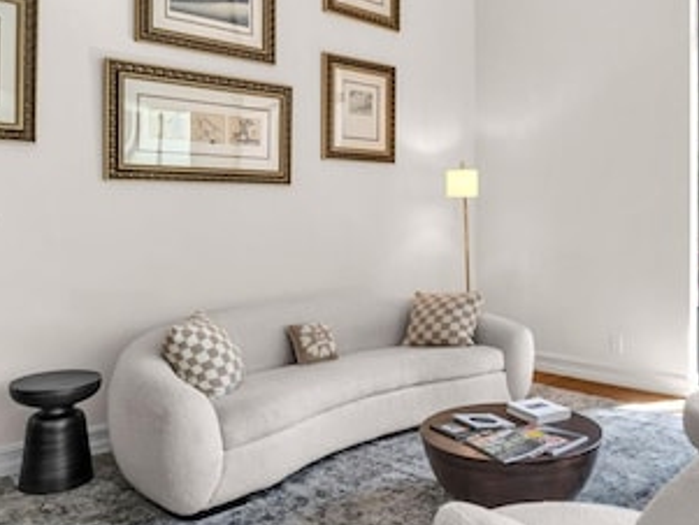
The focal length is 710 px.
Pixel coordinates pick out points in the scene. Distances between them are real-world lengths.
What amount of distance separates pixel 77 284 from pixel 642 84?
146 inches

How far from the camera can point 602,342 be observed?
16.1 feet

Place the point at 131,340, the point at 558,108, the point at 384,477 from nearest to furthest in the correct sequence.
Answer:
1. the point at 384,477
2. the point at 131,340
3. the point at 558,108

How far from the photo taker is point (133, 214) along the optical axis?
12.9ft

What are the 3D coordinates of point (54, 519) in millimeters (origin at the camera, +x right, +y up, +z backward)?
(-1143, -1006, -3011)

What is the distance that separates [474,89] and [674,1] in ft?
5.66

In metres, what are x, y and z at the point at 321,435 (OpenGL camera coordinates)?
(-0.11, -0.81, -3.43)

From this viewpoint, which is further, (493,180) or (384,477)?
(493,180)

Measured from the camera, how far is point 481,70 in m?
5.60

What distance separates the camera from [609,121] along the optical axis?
4777 millimetres

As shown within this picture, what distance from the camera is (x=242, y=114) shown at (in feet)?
14.1

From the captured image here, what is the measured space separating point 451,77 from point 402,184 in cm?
102

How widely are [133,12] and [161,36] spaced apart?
0.18 meters

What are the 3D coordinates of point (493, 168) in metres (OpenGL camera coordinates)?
(1.18, 0.76, -5.57)

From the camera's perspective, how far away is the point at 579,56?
4920 millimetres

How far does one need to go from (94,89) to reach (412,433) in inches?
97.1

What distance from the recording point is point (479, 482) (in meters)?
2.58

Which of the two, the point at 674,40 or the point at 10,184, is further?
the point at 674,40

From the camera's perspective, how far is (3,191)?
3521 mm

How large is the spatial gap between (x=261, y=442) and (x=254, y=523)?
339 millimetres

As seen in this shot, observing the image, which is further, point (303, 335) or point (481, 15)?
point (481, 15)

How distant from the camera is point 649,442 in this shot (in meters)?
3.62

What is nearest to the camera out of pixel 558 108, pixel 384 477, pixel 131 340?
pixel 384 477
